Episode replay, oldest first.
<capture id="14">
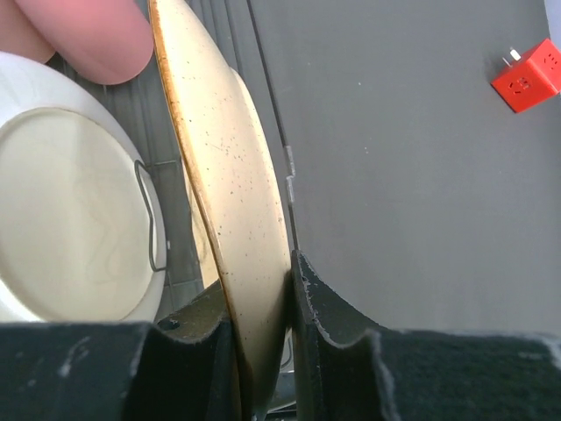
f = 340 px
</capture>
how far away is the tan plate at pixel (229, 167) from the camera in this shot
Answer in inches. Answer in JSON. {"result_in": 3.5}
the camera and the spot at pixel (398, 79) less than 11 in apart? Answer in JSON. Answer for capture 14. {"result": false}
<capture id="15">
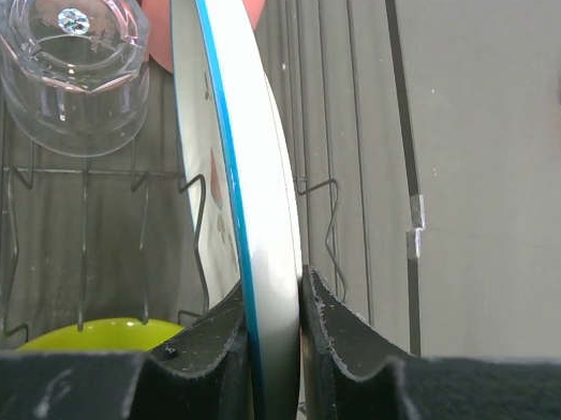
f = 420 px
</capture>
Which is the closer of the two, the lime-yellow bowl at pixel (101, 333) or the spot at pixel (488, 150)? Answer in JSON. {"result": "lime-yellow bowl at pixel (101, 333)"}
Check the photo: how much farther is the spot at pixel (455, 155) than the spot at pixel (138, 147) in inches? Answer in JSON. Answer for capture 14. {"result_in": 4.3}
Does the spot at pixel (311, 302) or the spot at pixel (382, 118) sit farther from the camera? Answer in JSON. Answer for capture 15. {"result": "spot at pixel (382, 118)"}
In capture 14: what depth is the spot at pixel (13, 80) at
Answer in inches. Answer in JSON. {"result_in": 7.0}
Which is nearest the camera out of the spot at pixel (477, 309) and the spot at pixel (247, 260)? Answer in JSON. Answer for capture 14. {"result": "spot at pixel (247, 260)"}
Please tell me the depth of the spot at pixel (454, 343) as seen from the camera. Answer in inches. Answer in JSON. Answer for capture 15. {"result_in": 15.7}
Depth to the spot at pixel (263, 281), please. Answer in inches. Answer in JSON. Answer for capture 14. {"result_in": 3.9}
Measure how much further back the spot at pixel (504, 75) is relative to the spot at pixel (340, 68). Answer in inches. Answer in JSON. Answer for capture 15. {"result_in": 3.5}
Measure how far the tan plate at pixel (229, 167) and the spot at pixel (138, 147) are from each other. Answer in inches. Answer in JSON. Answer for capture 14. {"result_in": 10.9}
